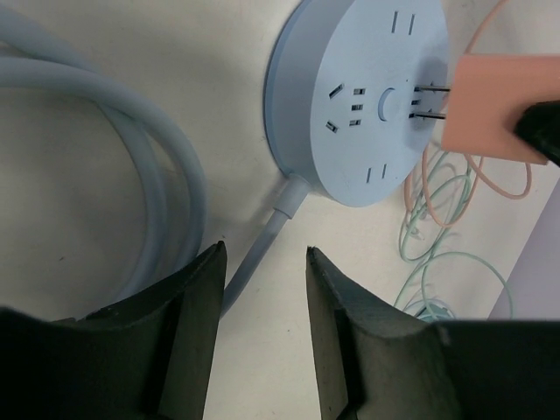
Guess how far point x=183, y=243 is from the lens. In m, please. Digits only. -> 0.146
How far does point x=271, y=384 lie from the point of view of this shot? In m, please. Digits only. -> 0.236
which is nearer, point x=478, y=275 or point x=101, y=114 -> point x=101, y=114
I need the actual distance from point x=56, y=171 to point x=478, y=275, not the on-screen one. In m, please. Digits only. -> 0.544
Point x=278, y=192 or point x=56, y=171, farther from camera? -> point x=278, y=192
Tell me the distance from the viewpoint to point x=290, y=334. In m, please. Digits only. -> 0.228
Determine the distance from point x=290, y=334 to point x=183, y=243. In m, please. Digits only. -> 0.118
